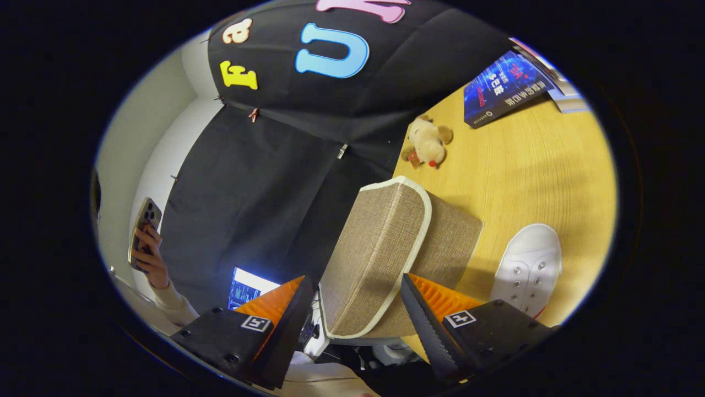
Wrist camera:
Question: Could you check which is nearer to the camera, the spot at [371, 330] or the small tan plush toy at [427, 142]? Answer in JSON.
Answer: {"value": "spot at [371, 330]"}

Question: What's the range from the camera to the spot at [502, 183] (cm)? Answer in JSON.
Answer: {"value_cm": 23.1}

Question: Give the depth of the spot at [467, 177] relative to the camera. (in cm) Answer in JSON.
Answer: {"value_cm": 32.3}

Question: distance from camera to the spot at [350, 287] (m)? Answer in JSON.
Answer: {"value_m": 0.192}

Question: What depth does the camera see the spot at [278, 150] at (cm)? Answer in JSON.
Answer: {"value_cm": 106.7}

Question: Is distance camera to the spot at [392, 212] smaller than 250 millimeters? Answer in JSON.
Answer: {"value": true}

